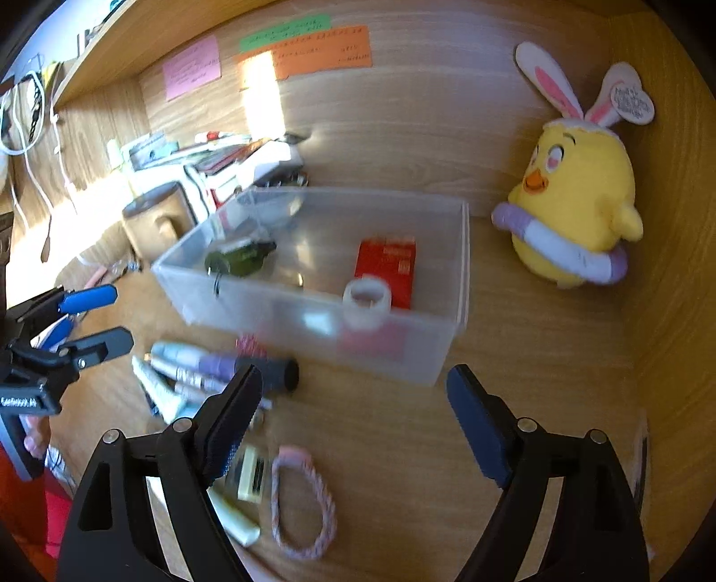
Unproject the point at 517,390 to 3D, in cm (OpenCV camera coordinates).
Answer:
(12.4, 7.0, 17.3)

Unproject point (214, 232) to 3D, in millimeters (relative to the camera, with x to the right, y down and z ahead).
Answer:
(-151, -70, 269)

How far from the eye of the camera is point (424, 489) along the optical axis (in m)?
0.134

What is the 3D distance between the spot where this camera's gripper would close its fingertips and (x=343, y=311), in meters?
0.039

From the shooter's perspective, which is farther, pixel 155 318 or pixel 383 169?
pixel 383 169

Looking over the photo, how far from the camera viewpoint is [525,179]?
23.3cm

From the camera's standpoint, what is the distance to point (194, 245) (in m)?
0.246

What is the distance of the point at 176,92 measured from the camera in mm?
320

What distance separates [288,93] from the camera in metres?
0.308

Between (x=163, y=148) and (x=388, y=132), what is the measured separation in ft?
1.369

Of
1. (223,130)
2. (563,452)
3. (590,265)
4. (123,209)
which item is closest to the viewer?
(563,452)

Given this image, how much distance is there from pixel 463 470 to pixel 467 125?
360 millimetres

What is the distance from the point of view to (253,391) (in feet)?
0.319

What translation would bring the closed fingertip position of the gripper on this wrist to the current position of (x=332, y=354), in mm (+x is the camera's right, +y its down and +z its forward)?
(-16, 7, 72)

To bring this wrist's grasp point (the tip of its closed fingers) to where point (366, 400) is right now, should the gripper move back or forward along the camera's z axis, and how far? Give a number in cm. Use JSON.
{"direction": "forward", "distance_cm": 5.7}

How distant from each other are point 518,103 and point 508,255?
0.196 m

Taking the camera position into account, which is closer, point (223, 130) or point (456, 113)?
point (456, 113)

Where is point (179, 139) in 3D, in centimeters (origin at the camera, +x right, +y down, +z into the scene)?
(-33.6, -30.4, 39.4)

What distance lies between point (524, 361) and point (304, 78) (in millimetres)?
419

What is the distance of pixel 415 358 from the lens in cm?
16.7

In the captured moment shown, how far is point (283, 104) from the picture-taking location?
0.321 metres

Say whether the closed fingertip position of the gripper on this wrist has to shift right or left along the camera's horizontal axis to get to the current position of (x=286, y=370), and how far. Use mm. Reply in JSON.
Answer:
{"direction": "left", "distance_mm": 47}

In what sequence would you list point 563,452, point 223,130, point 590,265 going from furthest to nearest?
point 223,130, point 590,265, point 563,452

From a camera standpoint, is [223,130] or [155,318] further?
[223,130]

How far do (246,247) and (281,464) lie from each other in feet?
0.684

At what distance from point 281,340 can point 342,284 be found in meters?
0.090

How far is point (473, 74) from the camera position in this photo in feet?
0.741
